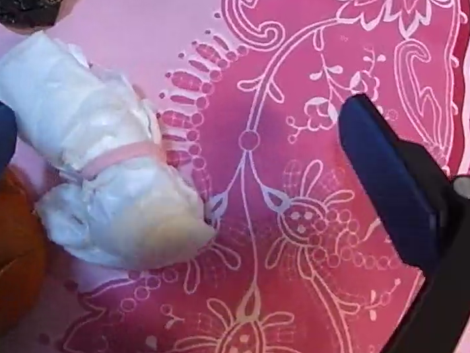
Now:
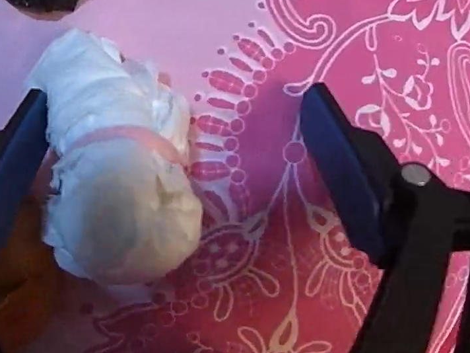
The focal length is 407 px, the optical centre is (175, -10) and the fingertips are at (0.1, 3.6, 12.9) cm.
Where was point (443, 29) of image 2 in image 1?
[391, 29]
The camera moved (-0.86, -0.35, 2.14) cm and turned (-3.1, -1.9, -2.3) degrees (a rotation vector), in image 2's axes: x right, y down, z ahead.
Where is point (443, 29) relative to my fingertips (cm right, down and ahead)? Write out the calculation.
In image 1: (391, 29)
Lens distortion: too large to triangulate
Depth by eye ≈ 13.8 cm
Right of the camera ≈ 10.8 cm
Down from the camera ≈ 1.6 cm
Offset = (right, down, depth) - fingertips = (10.8, 1.6, 13.8) - (0.1, 3.6, 12.9) = (10.7, -2.0, 0.9) cm
Would the fingertips close on that exact spot? no
